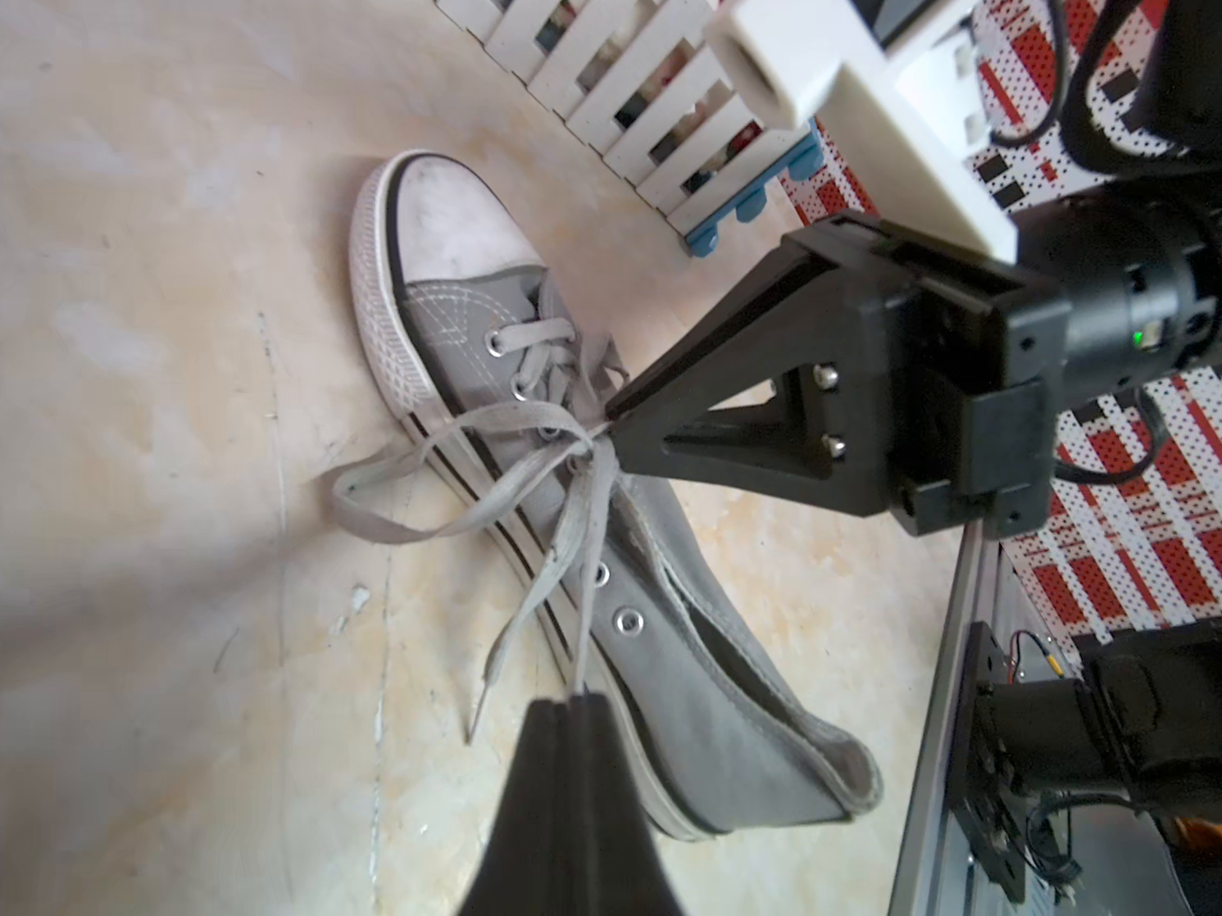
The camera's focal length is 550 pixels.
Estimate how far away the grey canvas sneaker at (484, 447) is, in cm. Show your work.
Actual size: about 21.5 cm
Edges: (351, 236), (726, 831)
Apparent size = sqrt((726 - 351)^2 + (831 - 236)^2) = 703 px
Depth = focal length * actual size / apparent size = 550 * 21.5 / 703 = 16.8 cm
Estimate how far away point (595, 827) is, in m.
0.066
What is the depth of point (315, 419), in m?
0.173
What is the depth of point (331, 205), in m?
0.209
